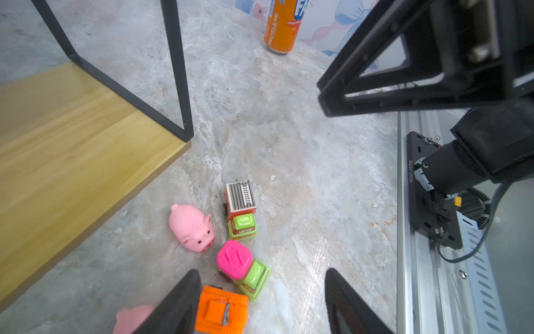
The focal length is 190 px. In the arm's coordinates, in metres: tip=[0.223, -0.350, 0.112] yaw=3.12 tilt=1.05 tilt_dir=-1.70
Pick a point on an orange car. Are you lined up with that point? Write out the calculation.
Orange car: at (223, 306)
Spot straight below the gripper: (242, 288)
Gap right in the image ≈ -0.017 m
Gap up in the image ≈ -0.011 m
Image right, in the arm's axes = (cos(yaw), sin(yaw)) = (cos(3.12), sin(3.12)) = (-1.000, 0.022)
Image up, in the arm's axes = (-sin(yaw), cos(yaw)) = (-0.022, -1.000)
Move = gap right · image right + gap up · image up = -0.017 · (-1.000, 0.022) + (-0.011) · (-0.022, -1.000) = (0.017, 0.011) m
Goal = tip + move = (0.223, -0.350) + (0.017, 0.011) = (0.240, -0.339) m
Distance to move = √(0.017² + 0.011²) = 0.02025 m
Lined up (within 0.02 m)? 0.02025 ≥ 0.02, so no
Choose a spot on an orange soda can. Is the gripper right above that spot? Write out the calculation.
Orange soda can: at (286, 10)
Spot straight below the gripper: (242, 288)
Gap right in the image ≈ 0.052 m
Gap up in the image ≈ 0.400 m
Image right, in the arm's axes = (cos(yaw), sin(yaw)) = (cos(3.12), sin(3.12)) = (-1.000, 0.022)
Image up, in the arm's axes = (-sin(yaw), cos(yaw)) = (-0.022, -1.000)
Move = gap right · image right + gap up · image up = 0.052 · (-1.000, 0.022) + 0.400 · (-0.022, -1.000) = (-0.061, -0.399) m
Goal = tip + move = (0.223, -0.350) + (-0.061, -0.399) = (0.162, -0.749) m
Distance to move = √((-0.061)² + (-0.399)²) = 0.404 m
Lined up (within 0.02 m)? 0.404 ≥ 0.02, so no
